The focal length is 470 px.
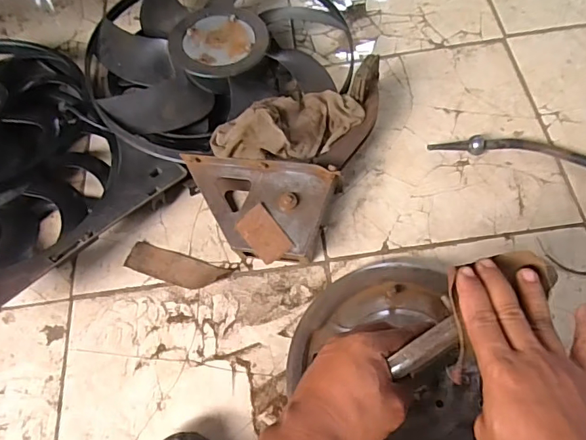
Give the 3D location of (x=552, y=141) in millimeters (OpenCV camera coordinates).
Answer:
(429, -130, 771)

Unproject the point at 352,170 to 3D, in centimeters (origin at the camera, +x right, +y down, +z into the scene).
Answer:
(9.9, -8.3, 79.0)

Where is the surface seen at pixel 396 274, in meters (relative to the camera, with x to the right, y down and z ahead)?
(0.148, 0.078, 0.671)

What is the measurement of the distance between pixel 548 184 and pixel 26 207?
2.722 feet

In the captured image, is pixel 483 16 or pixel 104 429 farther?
pixel 483 16

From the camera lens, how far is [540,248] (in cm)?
70.3

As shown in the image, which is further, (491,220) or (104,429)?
(491,220)

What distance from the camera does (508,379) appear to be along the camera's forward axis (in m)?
0.303

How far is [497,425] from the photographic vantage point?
0.975 feet

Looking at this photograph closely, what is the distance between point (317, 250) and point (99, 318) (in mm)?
346

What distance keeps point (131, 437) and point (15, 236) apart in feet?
1.140

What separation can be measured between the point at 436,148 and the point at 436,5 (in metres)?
0.335

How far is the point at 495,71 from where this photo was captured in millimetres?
839

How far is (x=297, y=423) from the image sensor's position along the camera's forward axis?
317mm

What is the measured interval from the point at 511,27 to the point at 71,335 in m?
0.917

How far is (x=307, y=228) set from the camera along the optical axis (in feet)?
2.258

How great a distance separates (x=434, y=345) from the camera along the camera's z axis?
1.147ft

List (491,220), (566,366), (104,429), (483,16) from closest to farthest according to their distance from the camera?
(566,366), (104,429), (491,220), (483,16)

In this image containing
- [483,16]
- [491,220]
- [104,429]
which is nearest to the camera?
[104,429]

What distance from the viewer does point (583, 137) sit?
0.765 m

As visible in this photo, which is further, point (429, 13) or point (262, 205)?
point (429, 13)

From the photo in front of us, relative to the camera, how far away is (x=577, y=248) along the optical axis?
0.698m

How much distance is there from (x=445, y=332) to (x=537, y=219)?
1.525ft
